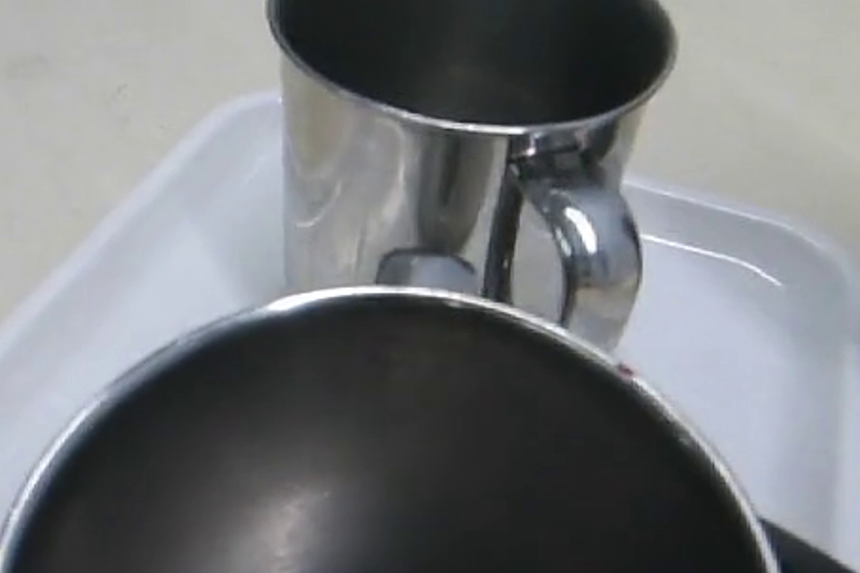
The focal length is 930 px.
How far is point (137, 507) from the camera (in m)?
0.10
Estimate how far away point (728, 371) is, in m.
0.24
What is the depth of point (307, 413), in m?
0.10
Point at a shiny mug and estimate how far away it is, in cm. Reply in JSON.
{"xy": [467, 91], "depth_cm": 23.3}
